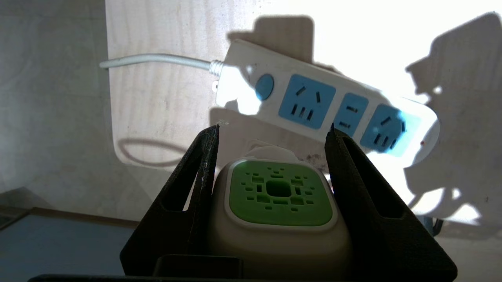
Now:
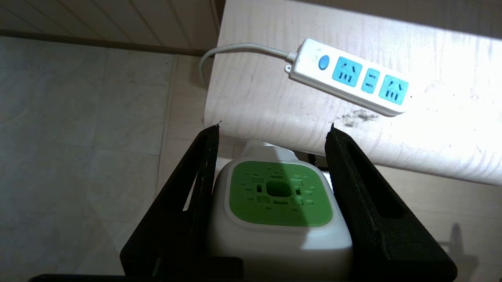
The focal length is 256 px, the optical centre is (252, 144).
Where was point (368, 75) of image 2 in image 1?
[344, 107]
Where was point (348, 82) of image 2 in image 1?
[307, 121]
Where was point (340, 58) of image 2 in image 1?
[294, 77]
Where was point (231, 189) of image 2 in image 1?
on the gripper
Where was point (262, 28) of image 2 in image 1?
[171, 15]
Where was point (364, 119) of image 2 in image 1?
hidden
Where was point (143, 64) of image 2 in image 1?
out of view
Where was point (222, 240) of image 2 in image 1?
on the gripper
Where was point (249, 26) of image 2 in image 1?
[151, 15]
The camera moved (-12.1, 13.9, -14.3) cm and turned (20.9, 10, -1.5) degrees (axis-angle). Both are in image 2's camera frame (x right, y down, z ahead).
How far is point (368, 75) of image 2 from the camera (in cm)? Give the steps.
Match in image 1: (344, 107)
Lens distortion: small
Corrected for the turn = (344, 107) rotated by (-20.9, -10, 1.5) degrees = (296, 203)
Parallax in y = 203 − 75 = 128 px
Pixels from centre = 203 − 144 = 59 px
Depth = (focal length × move down − pixels from centre × move ahead) ÷ parallax = (256 × 13.9 − 59 × (-14.3)) ÷ 128 = (3558.4 − (-843.7)) ÷ 128 = 4402.1 ÷ 128 = 34.4 cm
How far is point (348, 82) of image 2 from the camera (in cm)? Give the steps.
Match in image 1: (307, 121)
Lens distortion: small
Corrected for the turn = (307, 121) rotated by (-20.9, -10, 1.5) degrees = (261, 217)
Parallax in y = 217 − 82 = 135 px
Pixels from centre = 217 − 144 = 73 px
Depth = (focal length × move down − pixels from centre × move ahead) ÷ parallax = (256 × 13.9 − 73 × (-14.3)) ÷ 135 = (3558.4 − (-1043.9)) ÷ 135 = 4602.3 ÷ 135 = 34.1 cm
